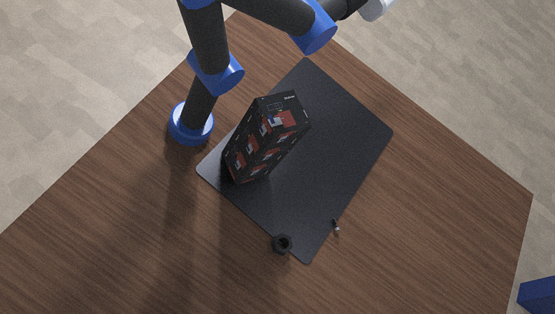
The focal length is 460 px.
Give me the depth of the nut at x=286, y=241. Answer in centimeters.
Answer:
approximately 79.9 centimeters
Tell me if the box at x=265, y=136 is beyond 100 centimeters from the camera. Answer yes or no.
Answer:
no
For the log: distance between the nut at x=286, y=241 and the box at x=265, y=136 in centimeters?
Answer:
approximately 21.7 centimeters
Camera distance of the point at x=261, y=166 in centimeters?
Answer:
approximately 78.0 centimeters
Tell me the distance from the viewpoint to the point at x=365, y=26. Answer in centimeters.
Answer:
approximately 230.0 centimeters
Let me know the depth of the point at x=501, y=60. Answer in centimeters.
Answer:
approximately 261.6 centimeters
Find the depth of the point at x=194, y=142. Answer in centimeters.
Answer:
approximately 80.5 centimeters
Report the depth value at the point at x=335, y=26. Answer in centimeters.
Answer:
approximately 62.9 centimeters
